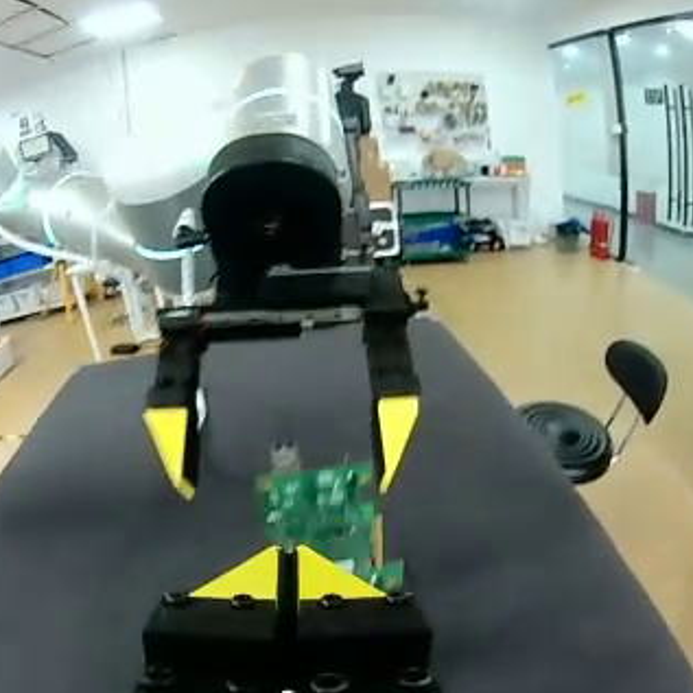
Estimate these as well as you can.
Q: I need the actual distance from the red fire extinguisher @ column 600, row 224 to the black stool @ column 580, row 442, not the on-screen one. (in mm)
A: roughly 3427 mm
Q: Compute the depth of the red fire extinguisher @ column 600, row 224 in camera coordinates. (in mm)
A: roughly 3346 mm
